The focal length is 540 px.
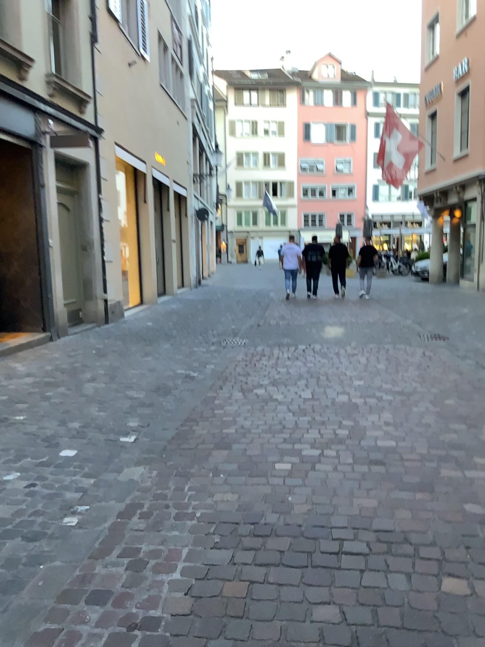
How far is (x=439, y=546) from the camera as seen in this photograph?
226 cm

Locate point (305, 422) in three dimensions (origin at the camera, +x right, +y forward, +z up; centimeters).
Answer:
(48, 401, -78)

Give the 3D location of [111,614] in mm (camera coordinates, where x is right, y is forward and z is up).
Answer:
(-460, 1910, -1050)

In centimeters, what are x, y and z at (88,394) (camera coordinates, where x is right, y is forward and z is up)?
(-137, 486, -70)

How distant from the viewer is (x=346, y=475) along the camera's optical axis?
9.88ft

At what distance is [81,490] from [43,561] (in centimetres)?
69

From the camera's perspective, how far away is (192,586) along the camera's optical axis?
2041mm

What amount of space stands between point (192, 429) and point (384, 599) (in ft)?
7.25

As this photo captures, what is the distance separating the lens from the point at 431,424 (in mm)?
3844

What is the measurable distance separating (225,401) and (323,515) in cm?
218

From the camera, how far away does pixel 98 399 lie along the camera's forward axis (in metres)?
4.72

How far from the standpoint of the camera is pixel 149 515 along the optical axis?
264 centimetres

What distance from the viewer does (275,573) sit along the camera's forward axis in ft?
6.87

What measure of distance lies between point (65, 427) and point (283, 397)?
182 centimetres

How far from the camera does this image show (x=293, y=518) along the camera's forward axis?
8.32 feet

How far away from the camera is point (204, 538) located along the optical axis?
2387 millimetres

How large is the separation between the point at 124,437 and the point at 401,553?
2.18 meters
